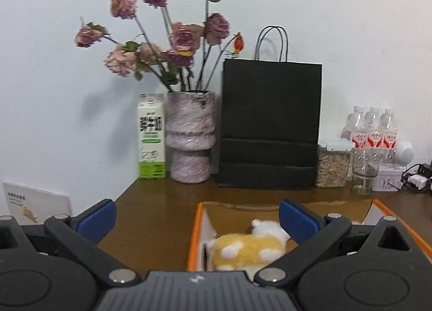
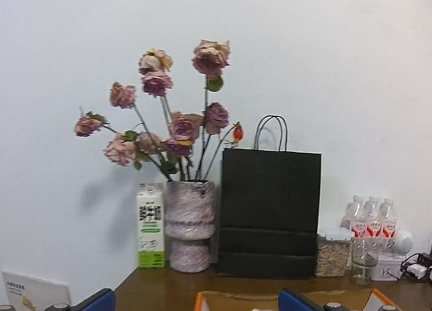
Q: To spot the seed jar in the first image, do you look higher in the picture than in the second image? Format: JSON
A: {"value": "yes"}
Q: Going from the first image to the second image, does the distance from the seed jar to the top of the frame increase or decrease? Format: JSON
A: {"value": "increase"}
